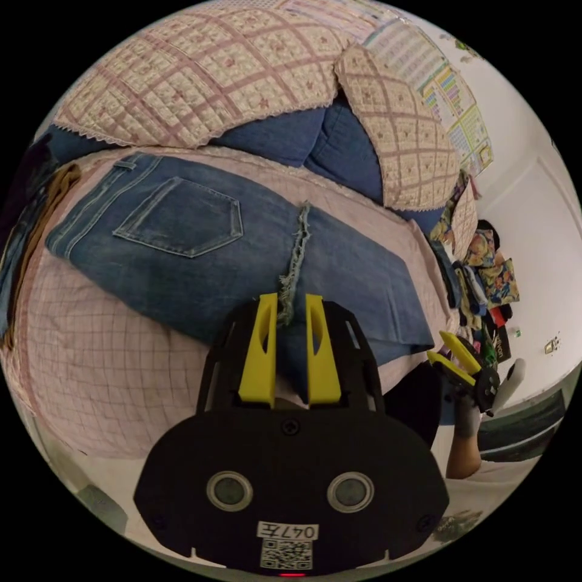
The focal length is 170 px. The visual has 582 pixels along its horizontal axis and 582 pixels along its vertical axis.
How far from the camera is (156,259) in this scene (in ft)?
0.648

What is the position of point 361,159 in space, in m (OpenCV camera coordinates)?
(0.308, -0.619, 0.592)

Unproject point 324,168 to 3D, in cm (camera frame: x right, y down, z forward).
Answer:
(14.2, -58.7, 65.2)

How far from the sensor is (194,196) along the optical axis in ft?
0.909

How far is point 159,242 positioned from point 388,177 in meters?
0.966

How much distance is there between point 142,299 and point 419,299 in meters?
0.846

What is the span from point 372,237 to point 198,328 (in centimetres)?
63.9

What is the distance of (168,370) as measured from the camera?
0.171 m

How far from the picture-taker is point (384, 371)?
36.1 centimetres

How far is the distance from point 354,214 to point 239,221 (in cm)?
50.1

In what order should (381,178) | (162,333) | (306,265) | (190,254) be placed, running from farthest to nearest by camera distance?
(381,178) > (306,265) > (190,254) > (162,333)

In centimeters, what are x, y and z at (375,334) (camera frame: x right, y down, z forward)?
(19.0, 8.9, 36.2)

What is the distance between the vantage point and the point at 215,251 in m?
0.247

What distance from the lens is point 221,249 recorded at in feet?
0.837

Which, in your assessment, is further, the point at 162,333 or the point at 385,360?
the point at 385,360

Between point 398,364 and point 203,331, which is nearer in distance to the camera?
point 203,331

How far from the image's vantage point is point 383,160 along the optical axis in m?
0.586

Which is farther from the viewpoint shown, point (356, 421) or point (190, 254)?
point (190, 254)

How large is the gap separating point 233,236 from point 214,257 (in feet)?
0.203

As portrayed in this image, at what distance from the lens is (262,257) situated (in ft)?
0.963

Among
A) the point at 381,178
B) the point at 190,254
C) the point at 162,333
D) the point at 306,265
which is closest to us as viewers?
the point at 162,333

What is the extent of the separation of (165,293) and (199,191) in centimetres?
23.7

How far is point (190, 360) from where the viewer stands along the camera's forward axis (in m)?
0.189
